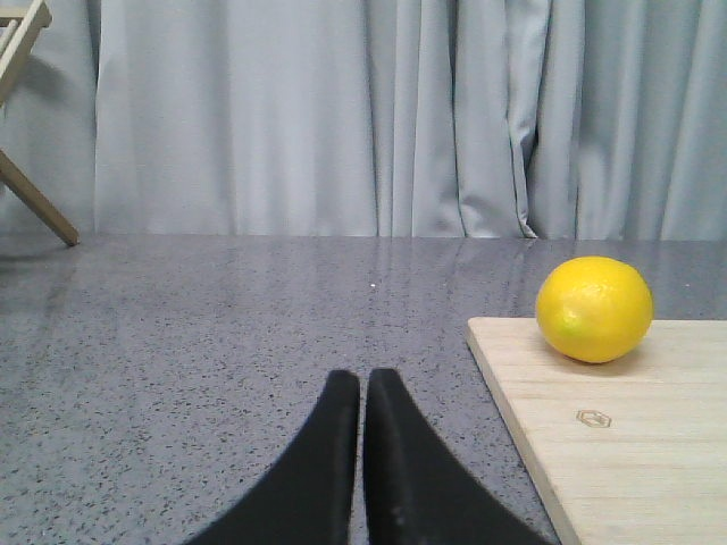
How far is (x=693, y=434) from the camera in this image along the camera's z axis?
28.5cm

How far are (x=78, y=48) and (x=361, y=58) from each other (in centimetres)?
34.0

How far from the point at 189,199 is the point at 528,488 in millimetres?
582

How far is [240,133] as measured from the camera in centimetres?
71.6

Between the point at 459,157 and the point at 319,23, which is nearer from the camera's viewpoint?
the point at 319,23

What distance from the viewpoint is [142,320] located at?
46.1 cm

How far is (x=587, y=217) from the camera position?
2.493 ft

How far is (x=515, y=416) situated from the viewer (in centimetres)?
30.1

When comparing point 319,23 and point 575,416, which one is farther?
point 319,23

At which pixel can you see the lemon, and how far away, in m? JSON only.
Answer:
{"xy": [594, 309], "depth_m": 0.330}

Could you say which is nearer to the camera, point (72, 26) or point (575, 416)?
point (575, 416)

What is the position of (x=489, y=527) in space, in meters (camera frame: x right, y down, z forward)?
(0.014, 0.032, 0.065)

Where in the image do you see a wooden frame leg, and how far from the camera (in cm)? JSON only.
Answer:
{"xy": [34, 193], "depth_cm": 58.9}

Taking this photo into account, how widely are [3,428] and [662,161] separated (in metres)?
0.761

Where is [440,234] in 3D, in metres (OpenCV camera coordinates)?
(0.102, -0.021, 0.751)

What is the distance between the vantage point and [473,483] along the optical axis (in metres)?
0.076

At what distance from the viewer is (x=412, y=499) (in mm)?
71

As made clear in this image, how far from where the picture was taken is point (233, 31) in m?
0.685

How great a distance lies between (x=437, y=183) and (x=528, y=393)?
0.443 metres
